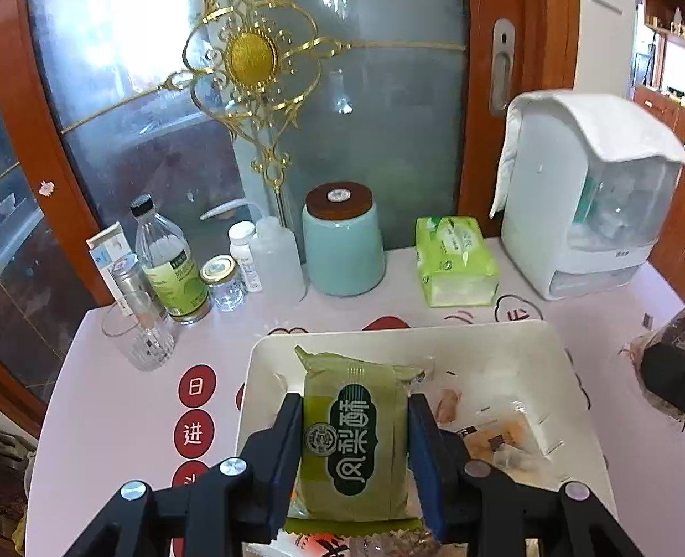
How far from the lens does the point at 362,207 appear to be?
413 mm

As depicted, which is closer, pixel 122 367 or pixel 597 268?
pixel 597 268

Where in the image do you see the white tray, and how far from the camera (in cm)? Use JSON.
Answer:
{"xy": [263, 365], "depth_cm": 32.8}

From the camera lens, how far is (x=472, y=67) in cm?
39.4

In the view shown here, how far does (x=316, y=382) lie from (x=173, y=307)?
15.78 inches

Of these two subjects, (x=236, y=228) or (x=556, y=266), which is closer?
(x=556, y=266)

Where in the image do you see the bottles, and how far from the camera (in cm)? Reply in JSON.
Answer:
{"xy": [170, 269], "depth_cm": 40.3}

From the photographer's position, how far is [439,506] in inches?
2.53

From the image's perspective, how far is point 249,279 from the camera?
48.5 centimetres

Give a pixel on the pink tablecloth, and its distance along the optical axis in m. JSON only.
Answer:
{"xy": [119, 397], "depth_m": 0.380}

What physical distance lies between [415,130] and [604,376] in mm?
437

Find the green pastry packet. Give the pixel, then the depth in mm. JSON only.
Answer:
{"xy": [352, 441], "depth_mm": 103}

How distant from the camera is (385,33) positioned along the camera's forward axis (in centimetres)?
36.3

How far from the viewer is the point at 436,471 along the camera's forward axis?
0.073 m

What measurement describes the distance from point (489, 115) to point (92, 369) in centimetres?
72.6

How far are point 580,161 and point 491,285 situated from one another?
0.202 metres

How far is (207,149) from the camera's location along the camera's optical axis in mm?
426

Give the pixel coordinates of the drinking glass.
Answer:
(144, 338)

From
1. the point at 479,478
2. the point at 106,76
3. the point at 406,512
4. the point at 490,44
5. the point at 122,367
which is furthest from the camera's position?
the point at 122,367

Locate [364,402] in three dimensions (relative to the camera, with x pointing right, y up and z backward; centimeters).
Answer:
(0.7, -4.1, -10.8)

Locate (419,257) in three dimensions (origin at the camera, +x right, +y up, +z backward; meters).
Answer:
(0.108, 0.030, -0.472)

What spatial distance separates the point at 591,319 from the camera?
0.409m
